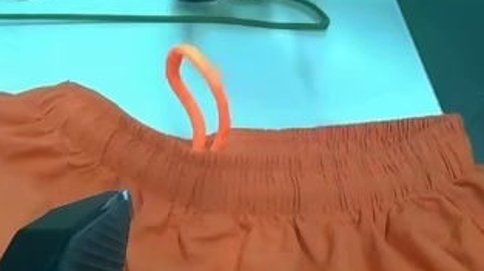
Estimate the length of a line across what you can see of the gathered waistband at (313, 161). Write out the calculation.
True size ≈ 17.2 cm
Opposite edges: (72, 141), (464, 174)
Size in the image = √((464 − 72)² + (174 − 141)²) = 393 px
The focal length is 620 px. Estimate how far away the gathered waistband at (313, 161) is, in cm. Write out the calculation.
Distance = focal length × true size / size in the image = 620 × 17.2 / 393 = 27.1 cm
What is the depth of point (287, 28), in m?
0.422
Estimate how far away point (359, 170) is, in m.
0.265
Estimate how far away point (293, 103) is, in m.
0.354
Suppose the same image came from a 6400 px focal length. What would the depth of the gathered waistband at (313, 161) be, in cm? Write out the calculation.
Distance = focal length × true size / size in the image = 6400 × 17.2 / 393 = 280.1 cm
